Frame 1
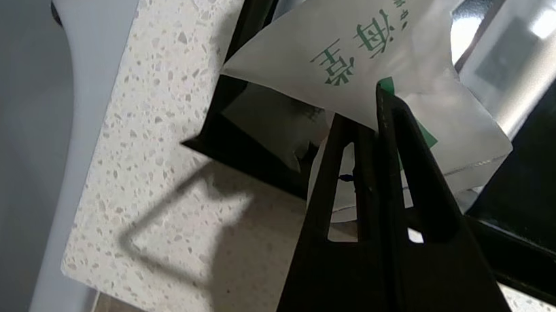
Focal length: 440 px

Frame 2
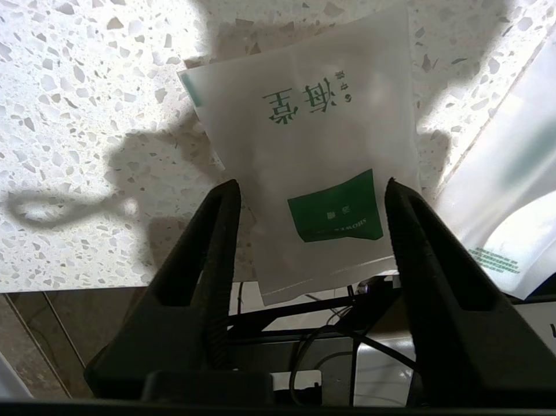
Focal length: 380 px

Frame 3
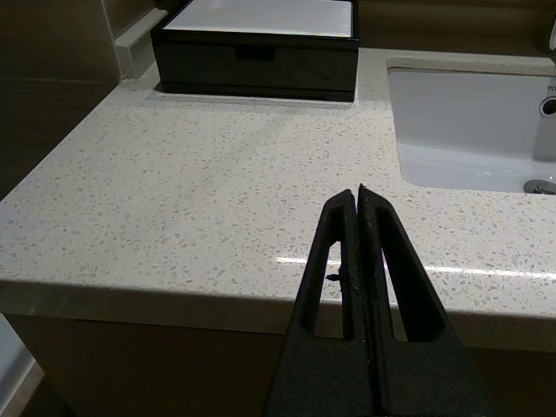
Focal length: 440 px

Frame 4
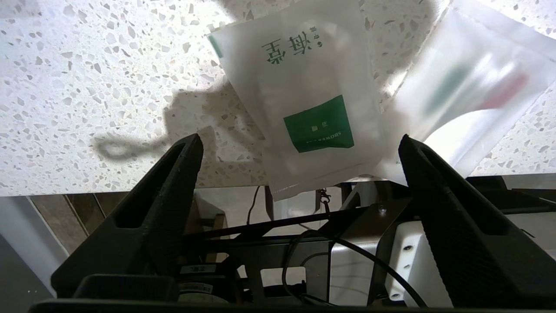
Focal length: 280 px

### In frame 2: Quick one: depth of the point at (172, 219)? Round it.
About 0.15 m.

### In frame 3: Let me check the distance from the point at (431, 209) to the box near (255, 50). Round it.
Somewhere around 0.25 m.

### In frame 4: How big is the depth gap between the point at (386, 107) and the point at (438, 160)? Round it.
About 0.05 m further away.

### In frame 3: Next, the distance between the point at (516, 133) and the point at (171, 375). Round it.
Best guess: 0.56 m.

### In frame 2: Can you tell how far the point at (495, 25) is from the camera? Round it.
0.12 m or so.

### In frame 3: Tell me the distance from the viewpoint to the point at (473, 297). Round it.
Approximately 0.27 m.

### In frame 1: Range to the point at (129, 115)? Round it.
0.24 m.

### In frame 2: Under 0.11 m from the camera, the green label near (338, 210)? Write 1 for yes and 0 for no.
0

